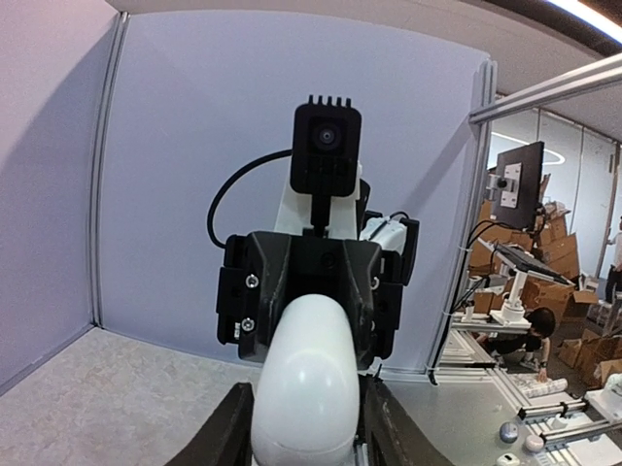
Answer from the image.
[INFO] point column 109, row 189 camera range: 82.7 centimeters
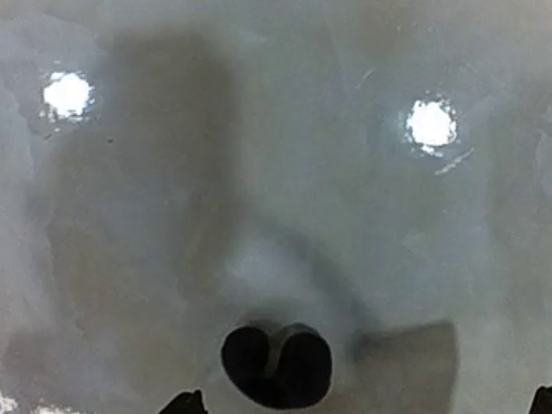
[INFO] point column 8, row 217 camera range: 13.1 centimeters
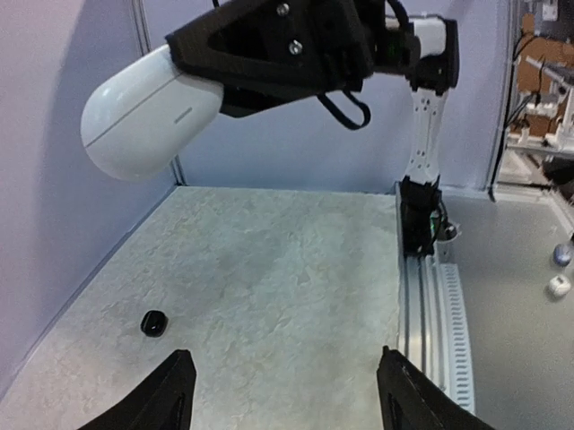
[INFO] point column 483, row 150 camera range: 72.1 centimeters
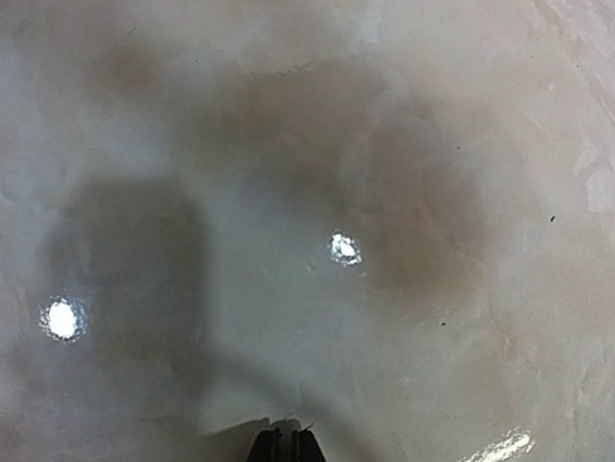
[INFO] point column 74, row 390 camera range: 9.0 centimeters
